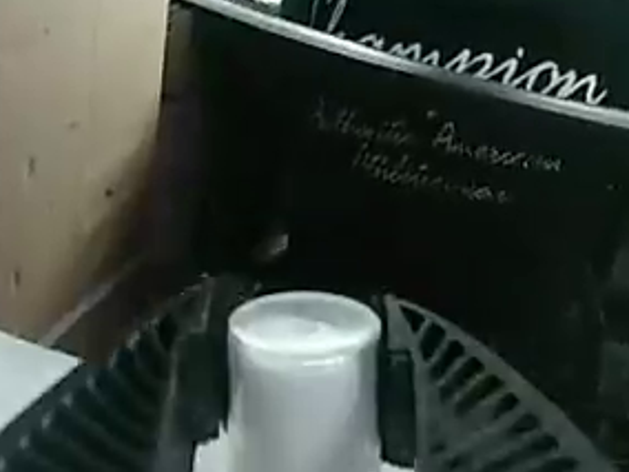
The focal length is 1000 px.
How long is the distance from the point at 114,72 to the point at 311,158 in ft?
2.602

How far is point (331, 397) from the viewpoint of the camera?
0.128 m

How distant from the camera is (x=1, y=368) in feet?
2.088

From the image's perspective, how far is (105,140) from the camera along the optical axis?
4.949 ft

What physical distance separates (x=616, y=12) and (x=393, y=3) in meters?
0.187

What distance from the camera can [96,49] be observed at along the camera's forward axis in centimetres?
141.2

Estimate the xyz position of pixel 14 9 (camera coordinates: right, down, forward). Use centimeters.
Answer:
(-36.3, -27.4, 120.4)

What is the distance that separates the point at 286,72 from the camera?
0.728 m

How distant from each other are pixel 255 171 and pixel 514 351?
0.246m

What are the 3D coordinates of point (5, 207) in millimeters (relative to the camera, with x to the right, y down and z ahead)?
(-398, -38, 1304)

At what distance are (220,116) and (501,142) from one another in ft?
0.710

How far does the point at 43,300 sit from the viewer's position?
1.446 metres

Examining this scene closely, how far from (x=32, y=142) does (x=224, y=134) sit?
62.5 cm

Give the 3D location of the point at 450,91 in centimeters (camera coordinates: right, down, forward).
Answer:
(9.7, -10.2, 69.9)

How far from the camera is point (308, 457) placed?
0.129 meters

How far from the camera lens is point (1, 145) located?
1254 millimetres

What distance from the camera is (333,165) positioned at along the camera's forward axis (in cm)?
75.7
